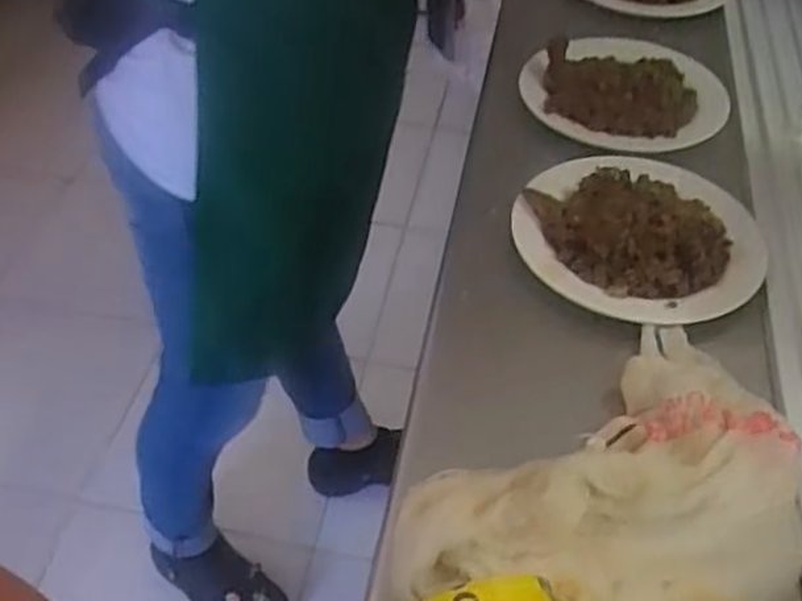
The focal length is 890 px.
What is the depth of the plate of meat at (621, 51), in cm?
67.1
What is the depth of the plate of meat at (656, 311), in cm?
54.4
